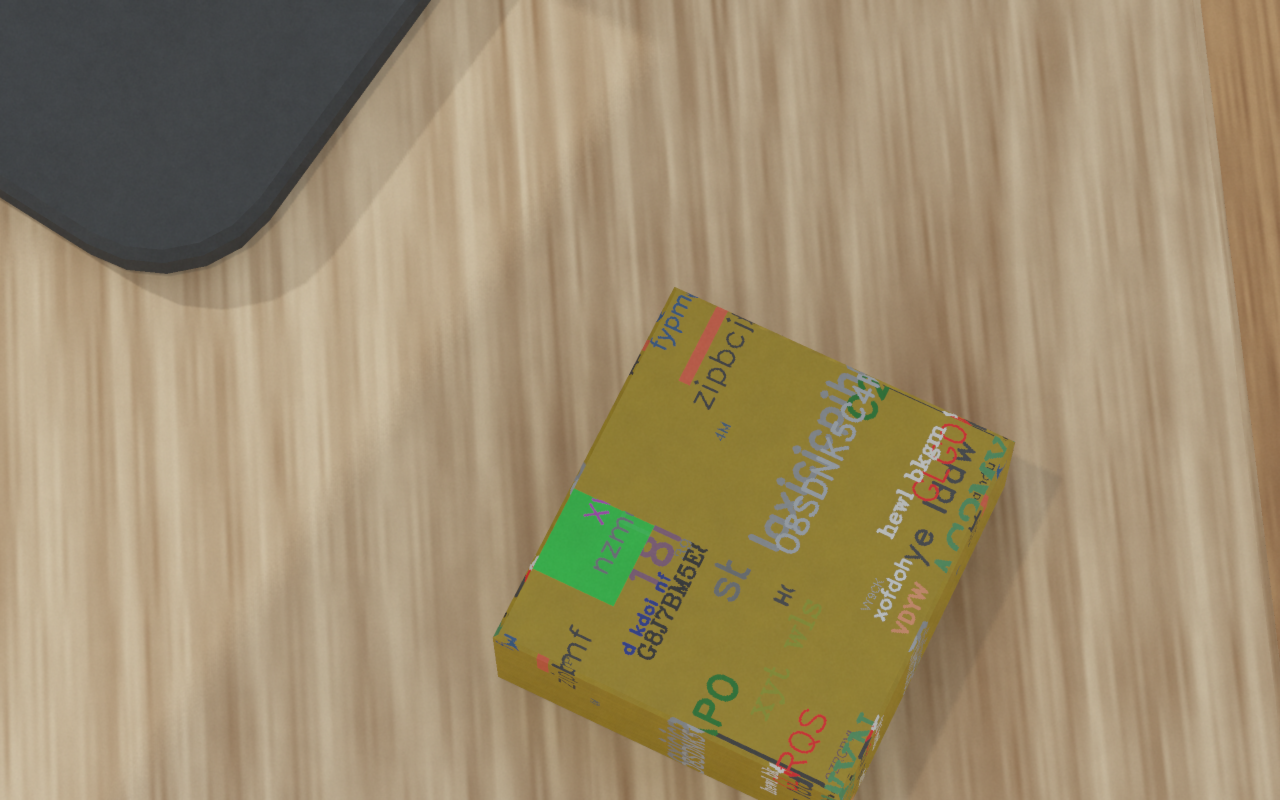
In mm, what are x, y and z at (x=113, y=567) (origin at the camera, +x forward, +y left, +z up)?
(837, 101, -32)

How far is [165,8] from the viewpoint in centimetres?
86.4

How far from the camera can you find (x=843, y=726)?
2.610 ft

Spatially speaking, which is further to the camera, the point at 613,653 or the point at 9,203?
the point at 9,203

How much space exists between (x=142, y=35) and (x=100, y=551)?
4.11 inches

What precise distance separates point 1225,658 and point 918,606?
6.7 cm

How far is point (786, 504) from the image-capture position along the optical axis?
0.81 meters

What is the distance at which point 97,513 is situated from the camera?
840 mm

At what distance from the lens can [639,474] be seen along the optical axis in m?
0.81

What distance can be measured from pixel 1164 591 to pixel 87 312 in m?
0.22

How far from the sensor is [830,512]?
809mm

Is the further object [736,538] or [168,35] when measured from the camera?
[168,35]

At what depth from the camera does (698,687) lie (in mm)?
798

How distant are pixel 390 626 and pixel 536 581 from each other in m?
0.04

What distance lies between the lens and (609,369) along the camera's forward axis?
2.786 ft

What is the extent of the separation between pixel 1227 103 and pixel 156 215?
29.79 inches

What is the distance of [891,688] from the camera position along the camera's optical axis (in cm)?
79.8

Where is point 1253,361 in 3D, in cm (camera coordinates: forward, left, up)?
(150.8, -21.3, 1.3)

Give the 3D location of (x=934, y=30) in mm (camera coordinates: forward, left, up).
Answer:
(872, -59, 74)

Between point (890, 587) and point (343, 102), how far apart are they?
151mm
